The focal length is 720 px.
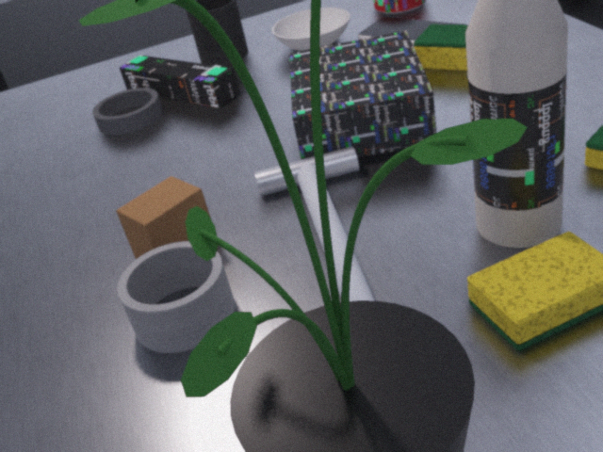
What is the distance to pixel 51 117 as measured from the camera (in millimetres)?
1066

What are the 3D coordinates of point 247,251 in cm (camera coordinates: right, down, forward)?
(-5.3, 2.5, 70.0)

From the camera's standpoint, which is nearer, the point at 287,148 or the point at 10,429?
the point at 10,429

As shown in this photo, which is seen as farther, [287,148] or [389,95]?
[287,148]

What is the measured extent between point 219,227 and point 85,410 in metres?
0.243

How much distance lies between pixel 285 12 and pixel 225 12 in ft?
0.698

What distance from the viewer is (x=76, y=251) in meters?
0.757

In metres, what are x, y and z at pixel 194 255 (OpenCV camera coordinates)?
(-0.096, 0.027, 0.645)

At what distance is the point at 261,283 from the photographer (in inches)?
25.82

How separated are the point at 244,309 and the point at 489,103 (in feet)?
0.886

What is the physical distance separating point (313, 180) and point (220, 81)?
30.6 centimetres

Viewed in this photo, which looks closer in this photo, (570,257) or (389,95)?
(570,257)

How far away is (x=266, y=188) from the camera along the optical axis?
76.3 centimetres

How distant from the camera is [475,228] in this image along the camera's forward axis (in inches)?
26.12

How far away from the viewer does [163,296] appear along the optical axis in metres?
0.665

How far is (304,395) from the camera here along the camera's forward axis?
38.3cm

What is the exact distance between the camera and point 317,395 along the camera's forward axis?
1.252 ft
